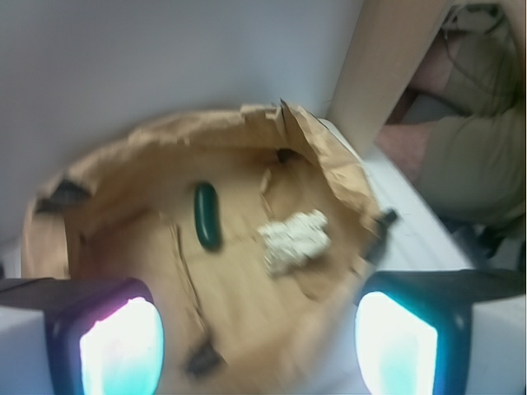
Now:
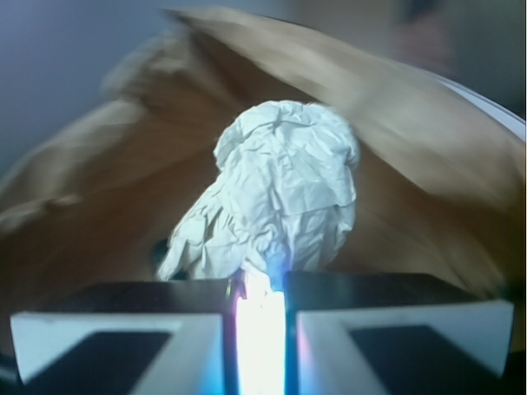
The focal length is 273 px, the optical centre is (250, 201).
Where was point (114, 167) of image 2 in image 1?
[212, 136]
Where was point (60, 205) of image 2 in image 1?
[183, 142]
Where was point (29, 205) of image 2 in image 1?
[170, 135]
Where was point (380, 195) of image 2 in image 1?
[328, 210]
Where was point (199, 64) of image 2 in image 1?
[278, 118]
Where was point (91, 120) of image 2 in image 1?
[219, 114]
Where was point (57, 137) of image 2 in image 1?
[199, 113]
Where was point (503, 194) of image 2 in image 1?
[360, 211]
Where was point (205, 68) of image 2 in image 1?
[279, 119]
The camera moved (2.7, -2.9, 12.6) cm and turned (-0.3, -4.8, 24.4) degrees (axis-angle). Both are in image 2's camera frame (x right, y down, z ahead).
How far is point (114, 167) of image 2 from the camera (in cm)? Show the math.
In image 1: (212, 136)
Lens distortion: small
With the camera's turn undone = (212, 136) rotated by (0.3, 4.8, -24.4) degrees = (211, 152)
Shift in x = 211 - 114 = 97 px
Pixels from centre = 211 - 250 = -39 px
Depth = (focal length · move right - pixels from centre · move ahead) / shift = (273 · 2.7 - (-39) · 12.6) / 97 = (737.1 - (-491.4)) / 97 = 1228.5 / 97 = 12.7 cm
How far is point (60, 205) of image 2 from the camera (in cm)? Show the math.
In image 1: (183, 142)
Lens distortion: too large to triangulate
Depth ≈ 11.3 cm
